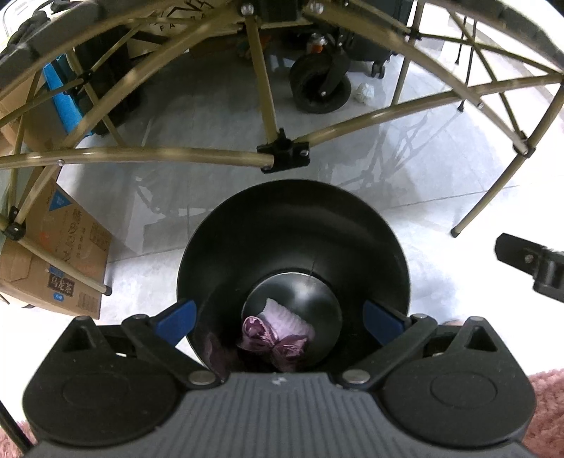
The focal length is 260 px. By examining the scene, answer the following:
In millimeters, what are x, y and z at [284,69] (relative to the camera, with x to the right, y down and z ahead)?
(19, -623, 840)

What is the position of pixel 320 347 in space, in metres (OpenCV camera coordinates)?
(0.071, 0.197, 0.433)

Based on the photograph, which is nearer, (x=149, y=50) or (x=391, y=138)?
(x=149, y=50)

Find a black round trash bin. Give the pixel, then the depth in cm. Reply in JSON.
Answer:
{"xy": [292, 225], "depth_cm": 33.0}

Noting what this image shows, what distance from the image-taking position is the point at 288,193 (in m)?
0.283

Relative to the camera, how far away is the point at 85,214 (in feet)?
1.501

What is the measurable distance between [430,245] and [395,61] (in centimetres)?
88.0

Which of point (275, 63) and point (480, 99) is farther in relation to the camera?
point (275, 63)

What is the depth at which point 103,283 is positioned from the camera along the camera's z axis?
50.9 centimetres

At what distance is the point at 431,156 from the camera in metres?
0.640

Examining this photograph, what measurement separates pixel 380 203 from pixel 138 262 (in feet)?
1.874

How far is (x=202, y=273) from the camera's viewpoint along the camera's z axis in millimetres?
274

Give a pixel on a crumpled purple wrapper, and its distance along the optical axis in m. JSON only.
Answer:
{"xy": [271, 338], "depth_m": 0.405}

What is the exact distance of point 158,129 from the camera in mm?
719

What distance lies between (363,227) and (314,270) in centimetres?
21.1

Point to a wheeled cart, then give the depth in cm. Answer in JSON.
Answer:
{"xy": [319, 88], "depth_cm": 63.5}

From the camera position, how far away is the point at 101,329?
3.10 inches

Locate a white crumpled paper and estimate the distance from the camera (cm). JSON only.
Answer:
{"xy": [364, 92], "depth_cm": 70.2}

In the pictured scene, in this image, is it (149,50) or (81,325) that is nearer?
(81,325)

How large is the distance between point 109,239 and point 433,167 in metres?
0.872

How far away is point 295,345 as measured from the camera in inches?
15.82
